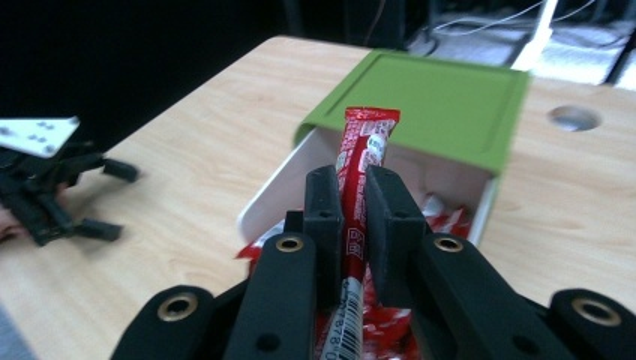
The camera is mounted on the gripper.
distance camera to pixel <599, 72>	1.32 metres
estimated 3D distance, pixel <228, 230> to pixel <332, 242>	0.30 metres
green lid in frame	yes
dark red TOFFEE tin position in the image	no dark red TOFFEE tin in view
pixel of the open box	<273, 192>
